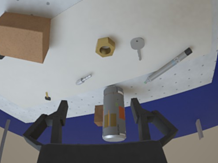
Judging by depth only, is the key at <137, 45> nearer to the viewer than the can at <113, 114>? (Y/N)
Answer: Y
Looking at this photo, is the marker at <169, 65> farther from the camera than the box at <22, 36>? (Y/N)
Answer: Y
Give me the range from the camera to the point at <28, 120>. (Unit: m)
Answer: 0.620m
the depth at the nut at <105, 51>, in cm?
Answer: 26.0cm
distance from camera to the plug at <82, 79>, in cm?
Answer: 33.1cm
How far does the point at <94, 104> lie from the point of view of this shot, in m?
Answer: 0.454m
